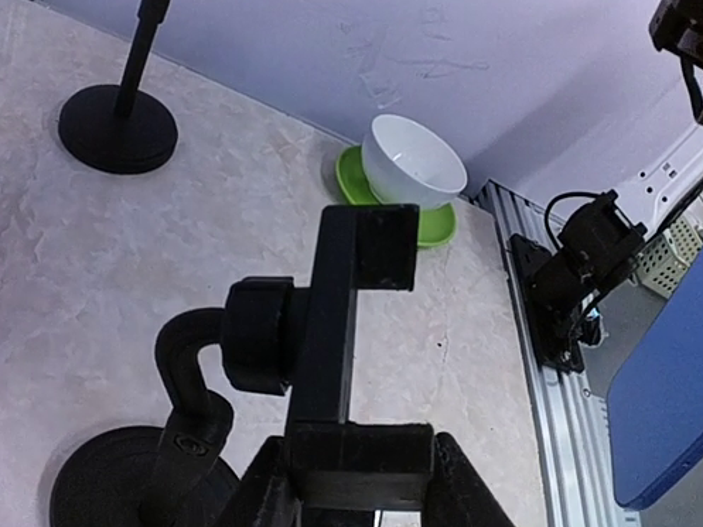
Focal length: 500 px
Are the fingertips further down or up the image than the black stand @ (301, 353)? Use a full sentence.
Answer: The fingertips are further down in the image.
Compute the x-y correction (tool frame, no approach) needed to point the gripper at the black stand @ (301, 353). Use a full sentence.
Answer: Pointing the fingers straight at the black stand @ (301, 353) calls for a shift of 1.1 cm to the left and 2.0 cm up.
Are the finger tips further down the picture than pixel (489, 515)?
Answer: No.
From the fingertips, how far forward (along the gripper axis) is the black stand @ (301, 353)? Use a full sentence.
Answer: Looking down the gripper's axis, the fingertips are behind the black stand @ (301, 353) by 1.0 cm.
